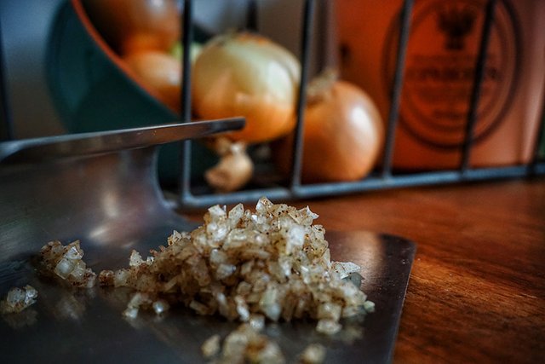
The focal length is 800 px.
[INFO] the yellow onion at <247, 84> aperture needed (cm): 6.9
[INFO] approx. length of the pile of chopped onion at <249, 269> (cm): 10.5
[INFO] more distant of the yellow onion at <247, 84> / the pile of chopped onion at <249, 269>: yellow onion
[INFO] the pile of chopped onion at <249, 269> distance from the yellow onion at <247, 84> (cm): 16.6
